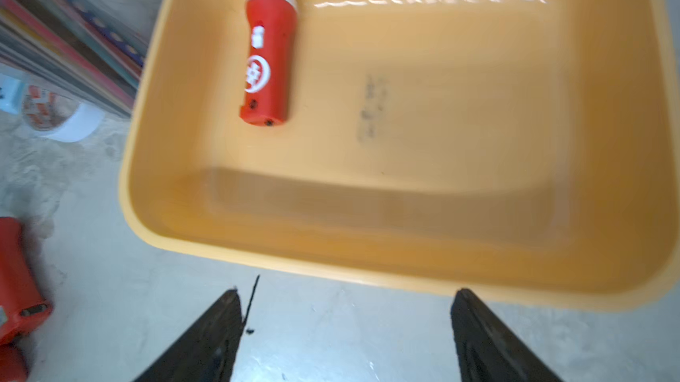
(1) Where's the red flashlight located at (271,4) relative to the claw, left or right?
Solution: left
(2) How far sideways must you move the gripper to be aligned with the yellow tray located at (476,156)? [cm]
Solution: right by 10.7 centimetres
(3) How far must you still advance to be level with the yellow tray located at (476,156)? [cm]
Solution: 14.3 centimetres
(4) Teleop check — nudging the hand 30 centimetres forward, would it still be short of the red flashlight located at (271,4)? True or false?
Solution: false
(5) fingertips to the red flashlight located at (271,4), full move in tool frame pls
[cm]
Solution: left by 7.2 centimetres, up by 9.5 centimetres and forward by 21.2 centimetres
